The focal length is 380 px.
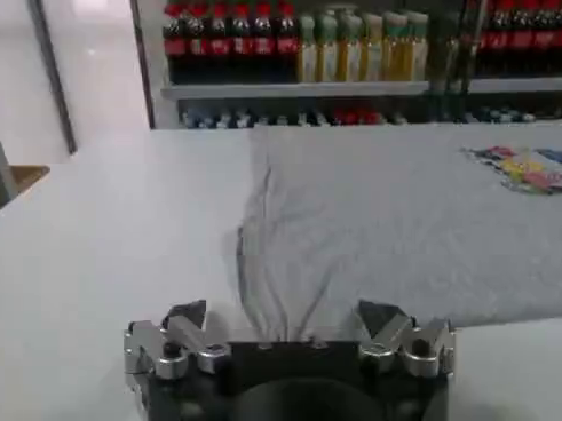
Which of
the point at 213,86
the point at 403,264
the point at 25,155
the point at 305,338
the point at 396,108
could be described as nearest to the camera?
the point at 305,338

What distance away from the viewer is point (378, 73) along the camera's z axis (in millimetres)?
1275

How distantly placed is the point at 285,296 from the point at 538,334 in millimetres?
145

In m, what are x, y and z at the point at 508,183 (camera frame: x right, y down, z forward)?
(0.237, -0.028, 0.404)

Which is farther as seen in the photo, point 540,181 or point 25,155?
point 25,155

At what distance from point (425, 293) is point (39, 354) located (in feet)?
0.759

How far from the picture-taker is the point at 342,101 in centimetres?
147.0

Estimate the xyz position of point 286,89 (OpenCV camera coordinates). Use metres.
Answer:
(0.018, -0.398, 1.254)

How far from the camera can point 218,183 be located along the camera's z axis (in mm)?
399

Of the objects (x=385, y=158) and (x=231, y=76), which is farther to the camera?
(x=231, y=76)

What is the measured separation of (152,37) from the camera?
1160 mm

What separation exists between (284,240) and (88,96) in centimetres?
192.5

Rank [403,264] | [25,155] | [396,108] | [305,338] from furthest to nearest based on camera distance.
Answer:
[25,155]
[396,108]
[403,264]
[305,338]

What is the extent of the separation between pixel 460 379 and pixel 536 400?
32 mm

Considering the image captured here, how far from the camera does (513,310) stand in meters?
0.234

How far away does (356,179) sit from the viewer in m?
0.411

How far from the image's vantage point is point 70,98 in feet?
6.083

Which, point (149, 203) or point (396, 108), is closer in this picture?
point (149, 203)

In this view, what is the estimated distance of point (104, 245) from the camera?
295 millimetres

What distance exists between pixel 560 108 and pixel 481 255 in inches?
62.33

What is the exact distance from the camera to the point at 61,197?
14.56 inches

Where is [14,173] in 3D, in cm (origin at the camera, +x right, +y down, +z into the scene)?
(-138.8, -19.4, 188.7)

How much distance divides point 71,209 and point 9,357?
180 mm
